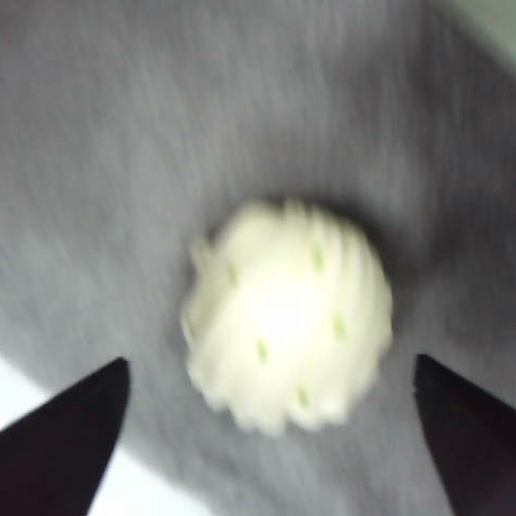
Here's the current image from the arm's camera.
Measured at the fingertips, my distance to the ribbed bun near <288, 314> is 0.018 metres.
